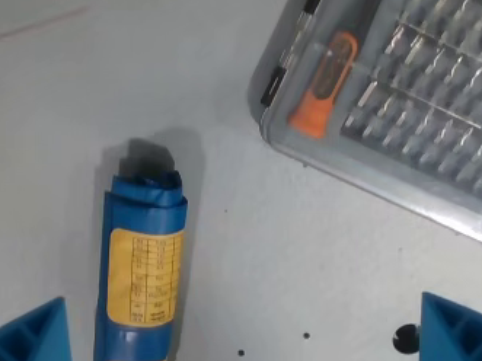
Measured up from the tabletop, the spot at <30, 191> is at 0.000 m.
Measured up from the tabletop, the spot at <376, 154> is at 0.016 m.
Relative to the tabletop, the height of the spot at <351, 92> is 0.018 m.
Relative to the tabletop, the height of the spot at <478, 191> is 0.016 m.
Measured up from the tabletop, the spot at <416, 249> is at 0.000 m.
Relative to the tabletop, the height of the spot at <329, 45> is 0.017 m.
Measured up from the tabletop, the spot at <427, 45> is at 0.016 m.
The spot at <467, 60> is 0.016 m above the tabletop.
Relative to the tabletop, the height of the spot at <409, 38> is 0.017 m.
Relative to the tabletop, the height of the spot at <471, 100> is 0.016 m.
